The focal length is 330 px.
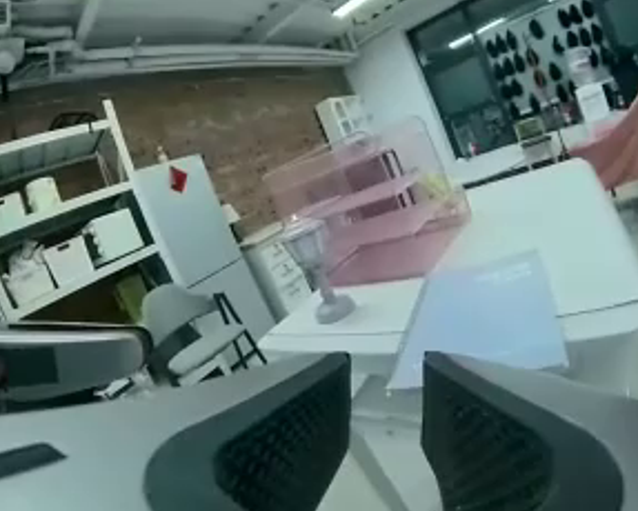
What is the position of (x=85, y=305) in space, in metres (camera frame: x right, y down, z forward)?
(-1.689, 0.410, 2.286)

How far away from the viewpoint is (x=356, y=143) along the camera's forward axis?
552 mm

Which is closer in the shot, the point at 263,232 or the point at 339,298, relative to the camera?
the point at 339,298

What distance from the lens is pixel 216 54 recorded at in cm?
288.3

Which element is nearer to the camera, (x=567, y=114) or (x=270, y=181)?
(x=270, y=181)

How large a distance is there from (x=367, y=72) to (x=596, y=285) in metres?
4.938

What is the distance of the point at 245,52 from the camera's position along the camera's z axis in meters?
3.094

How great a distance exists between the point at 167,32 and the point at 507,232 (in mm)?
3597

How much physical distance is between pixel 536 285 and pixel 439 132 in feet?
14.596

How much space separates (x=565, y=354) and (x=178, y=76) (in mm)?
3669

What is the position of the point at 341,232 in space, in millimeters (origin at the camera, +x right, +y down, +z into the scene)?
(43, -46, 669)

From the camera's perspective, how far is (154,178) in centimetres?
219.9

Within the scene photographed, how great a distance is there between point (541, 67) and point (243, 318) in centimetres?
454.6

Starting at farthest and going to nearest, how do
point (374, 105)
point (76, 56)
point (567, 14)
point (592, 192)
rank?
point (374, 105) → point (567, 14) → point (76, 56) → point (592, 192)

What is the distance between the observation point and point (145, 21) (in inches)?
96.75

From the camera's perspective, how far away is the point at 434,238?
665 millimetres

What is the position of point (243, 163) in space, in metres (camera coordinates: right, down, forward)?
(-0.811, -0.944, 3.431)

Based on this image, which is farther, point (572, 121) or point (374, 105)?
point (374, 105)

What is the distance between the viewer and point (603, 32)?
2611mm

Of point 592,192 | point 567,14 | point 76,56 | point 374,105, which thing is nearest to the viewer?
point 592,192

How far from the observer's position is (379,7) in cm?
383.7

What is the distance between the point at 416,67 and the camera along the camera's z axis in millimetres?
3957

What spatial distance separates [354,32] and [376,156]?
486.7cm
